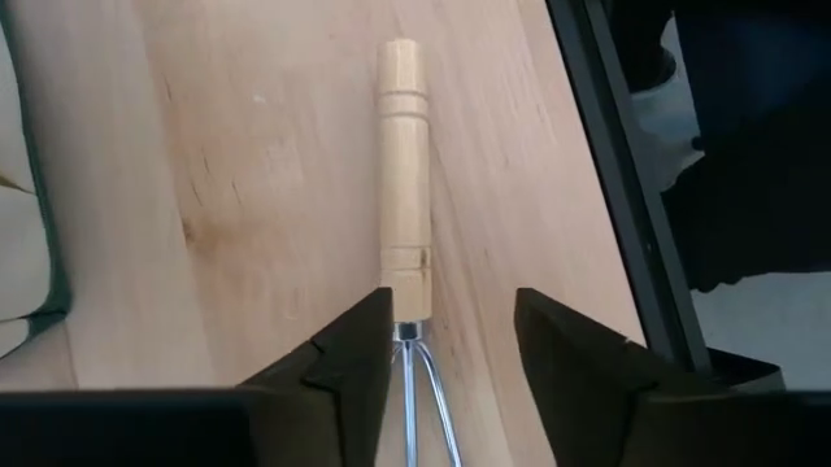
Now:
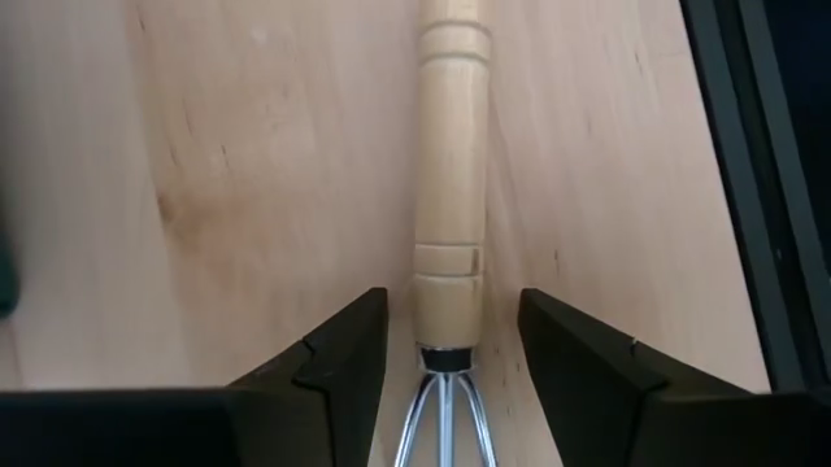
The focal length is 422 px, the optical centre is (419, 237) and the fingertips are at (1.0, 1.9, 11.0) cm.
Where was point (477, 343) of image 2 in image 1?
[428, 317]
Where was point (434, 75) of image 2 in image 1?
[389, 128]
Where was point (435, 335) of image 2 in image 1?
[399, 313]
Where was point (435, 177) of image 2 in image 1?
[393, 200]
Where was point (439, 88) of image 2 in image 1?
[393, 138]
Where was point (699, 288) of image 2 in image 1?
[591, 273]
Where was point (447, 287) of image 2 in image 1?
[406, 278]
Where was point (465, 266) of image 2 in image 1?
[417, 262]
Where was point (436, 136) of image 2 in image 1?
[392, 172]
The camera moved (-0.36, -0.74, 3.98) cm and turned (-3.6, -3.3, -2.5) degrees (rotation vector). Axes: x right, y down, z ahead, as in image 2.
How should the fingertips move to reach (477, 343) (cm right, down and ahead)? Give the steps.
Same point in image 1: (428, 317)
Lens distortion: small
Corrected for the turn = (428, 317) rotated by (3.6, 3.3, 2.5) degrees = (449, 291)
Shift in y = 291 - 343 = -52 px
Pixels from centre = 291 - 237 = 54 px
Depth = (focal length · move down - pixels from centre · move ahead) / shift = (422 · (-0.74) - 54 · 3.98) / (-52) = (-312.28 - 214.92) / (-52) = -527.2 / (-52) = 10.1 cm
Right of the camera = (x - centre x) · depth / focal length = (477 - 419) · 10.1 / 422 = 1.4 cm
Down from the camera = (y - centre y) · depth / focal length = (343 - 237) · 10.1 / 422 = 2.5 cm
Offset = (right, down, depth) - fingertips = (1.4, 2.5, 10.1) - (1.0, 1.9, 11.0) = (0.4, 0.6, -0.9) cm
Between the fingers? yes
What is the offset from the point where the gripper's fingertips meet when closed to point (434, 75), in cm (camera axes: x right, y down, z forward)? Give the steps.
Same point in image 1: (389, 128)
Lens distortion: small
Corrected for the turn = (389, 128) rotated by (3.6, 3.3, 2.5) degrees = (418, 99)
Shift in y = 99 - 75 = 24 px
Pixels from centre = 99 - 237 = -138 px
Depth = (focal length · move down - pixels from centre · move ahead) / shift = (422 · (-0.74) - (-138) · 3.98) / 24 = (-312.28 - (-549.24)) / 24 = 236.96 / 24 = 9.9 cm
Right of the camera = (x - centre x) · depth / focal length = (434 - 419) · 9.9 / 422 = 0.4 cm
Down from the camera = (y - centre y) · depth / focal length = (75 - 237) · 9.9 / 422 = -3.8 cm
Offset = (right, down, depth) - fingertips = (0.4, -3.8, 9.9) - (1.0, 1.9, 11.0) = (-0.6, -5.7, -1.1) cm
Between the fingers? no
